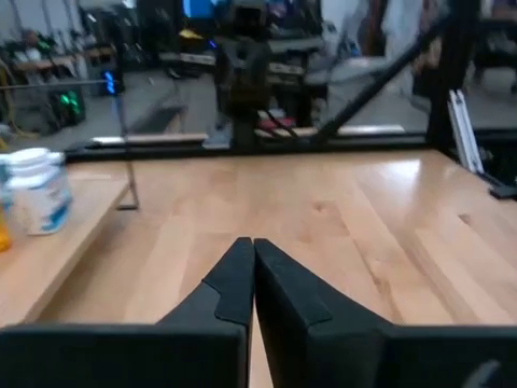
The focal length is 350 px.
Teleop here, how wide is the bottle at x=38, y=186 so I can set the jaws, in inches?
2.2 in

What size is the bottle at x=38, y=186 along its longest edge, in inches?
3.5 in

